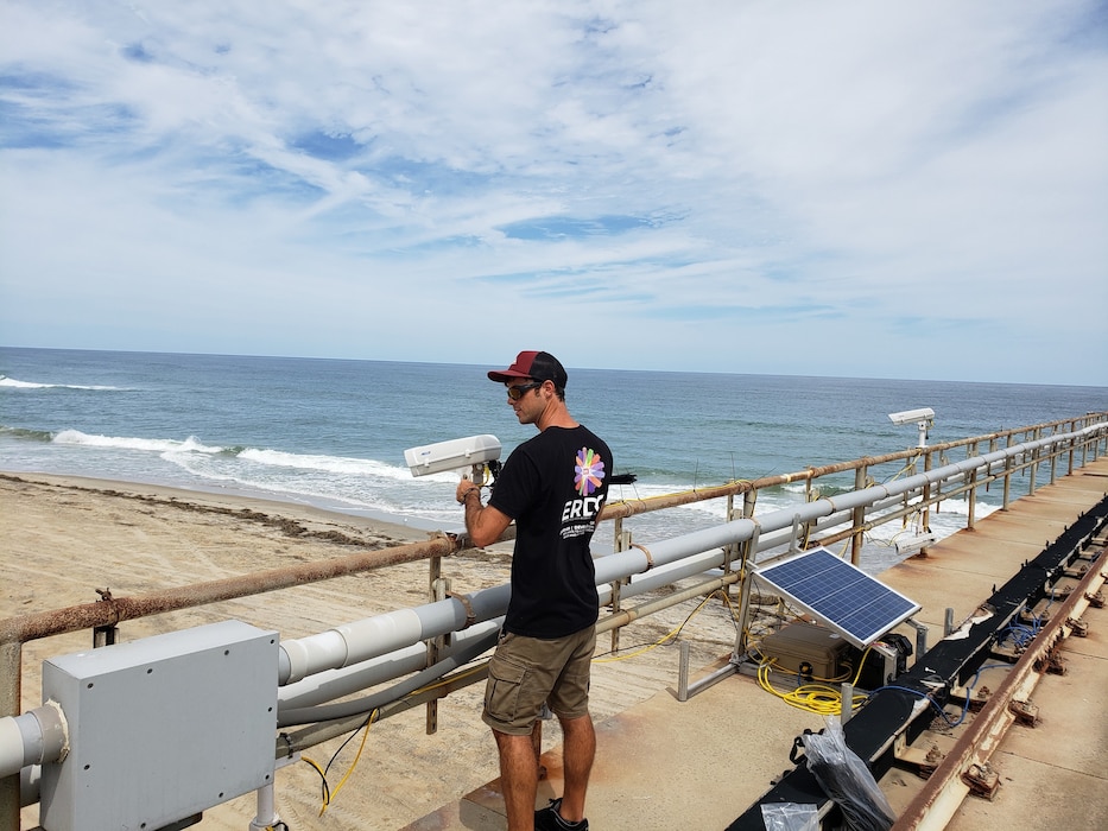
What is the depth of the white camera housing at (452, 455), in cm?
282.6
